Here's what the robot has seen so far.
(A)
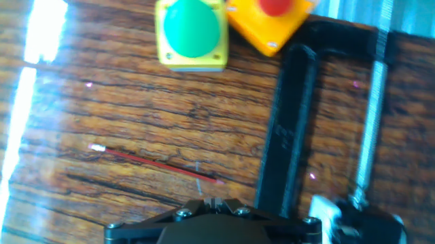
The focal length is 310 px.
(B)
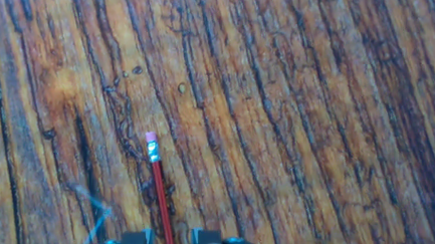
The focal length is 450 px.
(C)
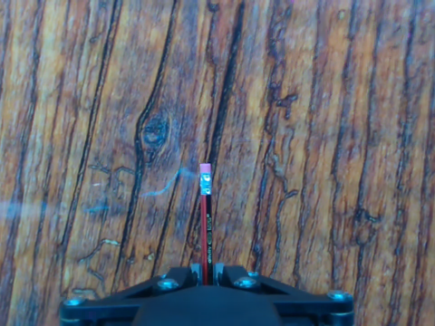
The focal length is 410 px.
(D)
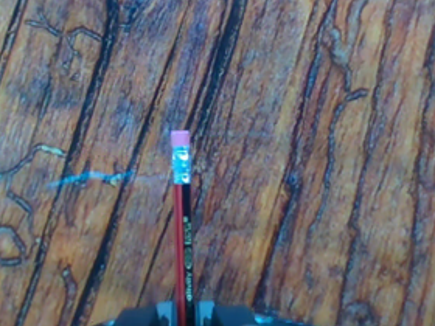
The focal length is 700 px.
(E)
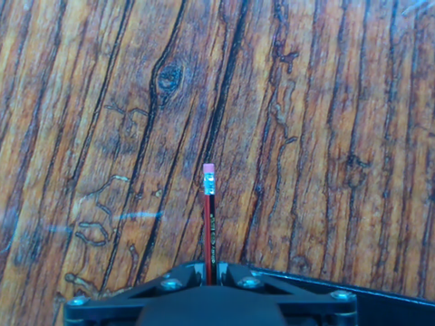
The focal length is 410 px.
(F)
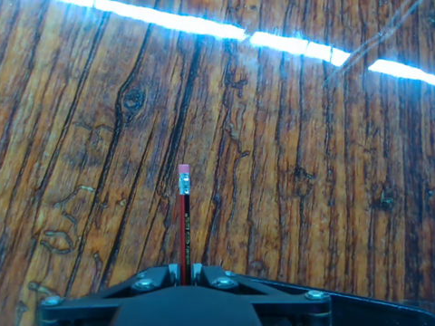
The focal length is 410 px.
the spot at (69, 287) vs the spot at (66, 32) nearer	spot at (69, 287)
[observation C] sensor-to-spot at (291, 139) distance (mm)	310
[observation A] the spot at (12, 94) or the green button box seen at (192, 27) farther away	spot at (12, 94)
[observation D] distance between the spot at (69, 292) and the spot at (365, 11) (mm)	189
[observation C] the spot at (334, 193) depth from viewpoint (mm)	310
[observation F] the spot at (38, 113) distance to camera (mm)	356
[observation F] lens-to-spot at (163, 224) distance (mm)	349
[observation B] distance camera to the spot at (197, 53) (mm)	314
